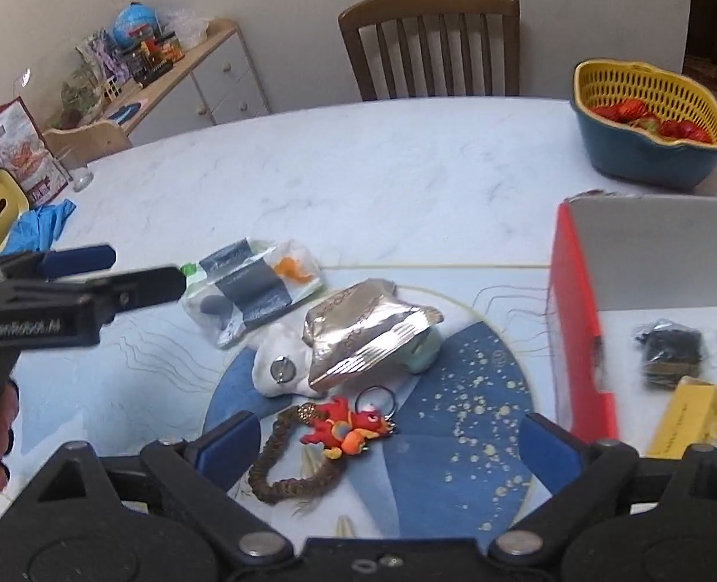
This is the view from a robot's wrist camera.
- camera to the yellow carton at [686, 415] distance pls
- Somewhere near 20.1 cm.
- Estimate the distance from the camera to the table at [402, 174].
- Depth: 45.8 cm.
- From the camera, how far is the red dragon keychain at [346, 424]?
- Its depth is about 27.3 cm.
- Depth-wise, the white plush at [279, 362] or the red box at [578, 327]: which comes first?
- The red box, by the look of it.
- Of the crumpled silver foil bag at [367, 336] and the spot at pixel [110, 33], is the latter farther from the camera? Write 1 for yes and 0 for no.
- 1
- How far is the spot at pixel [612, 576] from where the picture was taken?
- Somewhere near 4.2 cm.
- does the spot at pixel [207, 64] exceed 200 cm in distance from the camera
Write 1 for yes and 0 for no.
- 0
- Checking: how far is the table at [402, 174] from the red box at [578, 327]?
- Approximately 29.9 cm.
